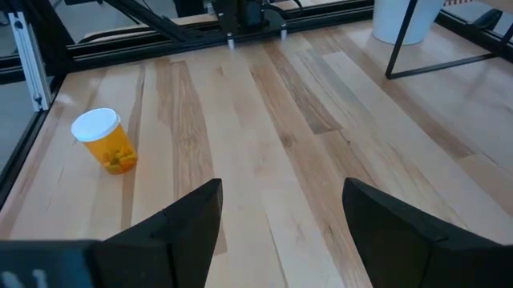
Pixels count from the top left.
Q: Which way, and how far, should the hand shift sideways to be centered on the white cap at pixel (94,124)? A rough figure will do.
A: left by 0.18 meters
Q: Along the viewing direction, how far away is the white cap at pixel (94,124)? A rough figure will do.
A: roughly 0.27 meters
